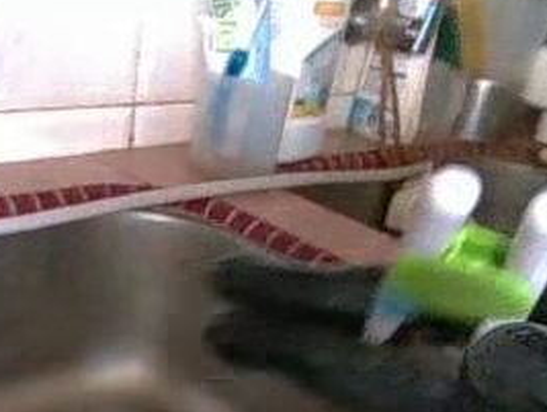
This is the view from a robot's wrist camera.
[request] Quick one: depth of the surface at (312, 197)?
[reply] 66.6 centimeters or so.
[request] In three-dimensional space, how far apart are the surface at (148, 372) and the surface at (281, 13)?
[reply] That's roughly 29.2 centimeters.
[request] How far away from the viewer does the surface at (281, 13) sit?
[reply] It's 66.4 centimeters away.
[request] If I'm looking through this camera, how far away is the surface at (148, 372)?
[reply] Roughly 58.6 centimeters from the viewpoint.
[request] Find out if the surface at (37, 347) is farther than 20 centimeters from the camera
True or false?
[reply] true
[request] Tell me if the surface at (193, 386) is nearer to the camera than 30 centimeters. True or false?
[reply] false
